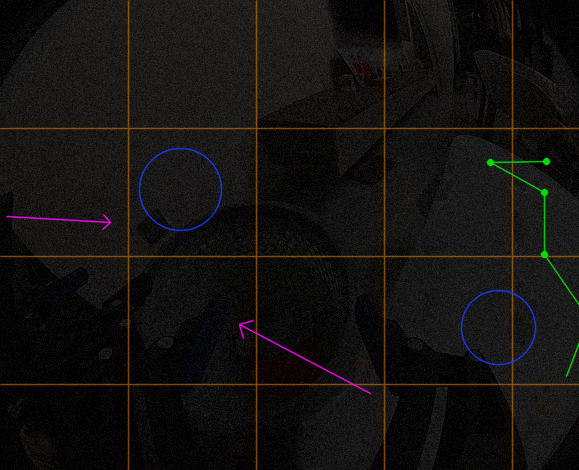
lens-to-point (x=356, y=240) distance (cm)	78.9
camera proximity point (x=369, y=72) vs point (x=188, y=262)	point (x=188, y=262)
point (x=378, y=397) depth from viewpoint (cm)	13.5
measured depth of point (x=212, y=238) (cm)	30.3
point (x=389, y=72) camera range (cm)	98.8
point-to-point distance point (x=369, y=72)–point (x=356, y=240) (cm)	98.6
